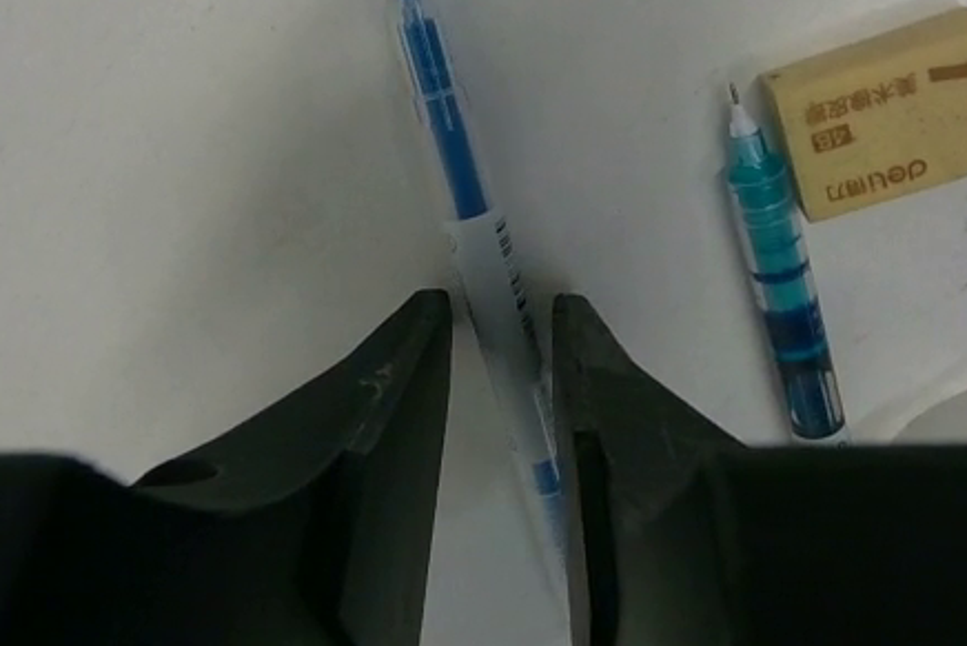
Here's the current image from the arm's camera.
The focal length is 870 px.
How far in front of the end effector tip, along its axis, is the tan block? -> 0.2 inches
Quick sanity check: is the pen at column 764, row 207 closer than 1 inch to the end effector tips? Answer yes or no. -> no
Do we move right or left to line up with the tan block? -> right
